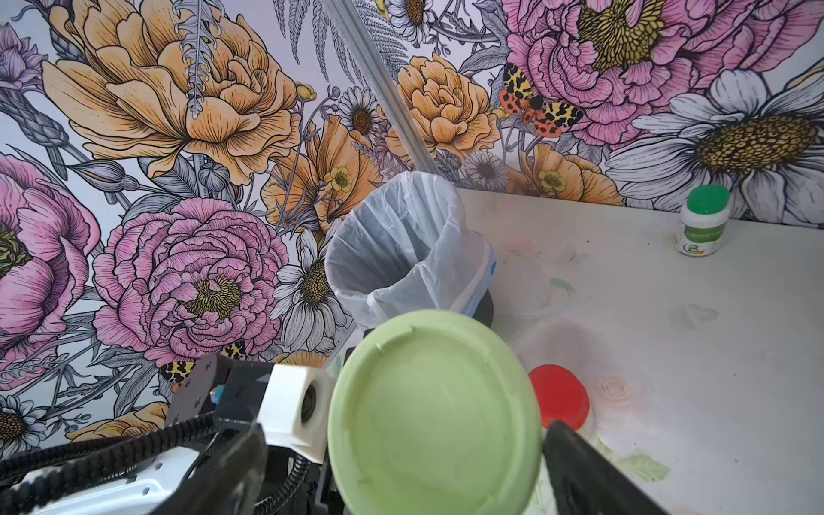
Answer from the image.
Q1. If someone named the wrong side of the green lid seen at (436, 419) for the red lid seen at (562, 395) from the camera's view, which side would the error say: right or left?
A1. left

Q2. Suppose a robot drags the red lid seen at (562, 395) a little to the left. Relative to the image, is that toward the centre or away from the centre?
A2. toward the centre

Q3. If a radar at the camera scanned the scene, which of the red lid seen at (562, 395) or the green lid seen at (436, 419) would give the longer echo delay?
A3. the red lid

